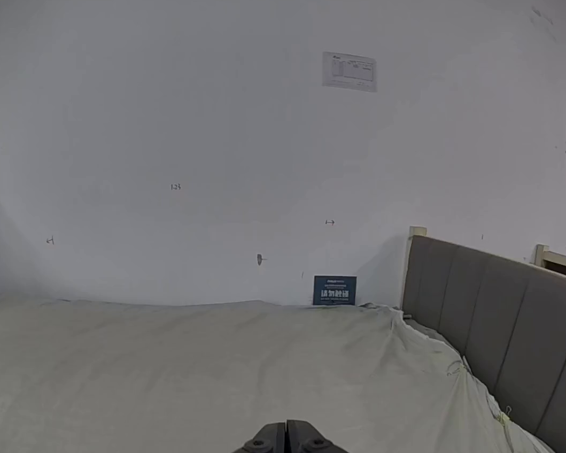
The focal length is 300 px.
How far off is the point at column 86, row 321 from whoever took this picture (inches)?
Somewhere near 34.7 inches.
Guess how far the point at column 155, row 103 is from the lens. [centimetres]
114.6 centimetres, roughly.
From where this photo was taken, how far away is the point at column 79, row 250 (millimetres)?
1163 millimetres.
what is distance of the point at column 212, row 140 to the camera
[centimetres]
It's about 116.7 centimetres away.
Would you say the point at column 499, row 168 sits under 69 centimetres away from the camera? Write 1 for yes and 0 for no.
0
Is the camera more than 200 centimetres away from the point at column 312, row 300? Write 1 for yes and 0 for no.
0
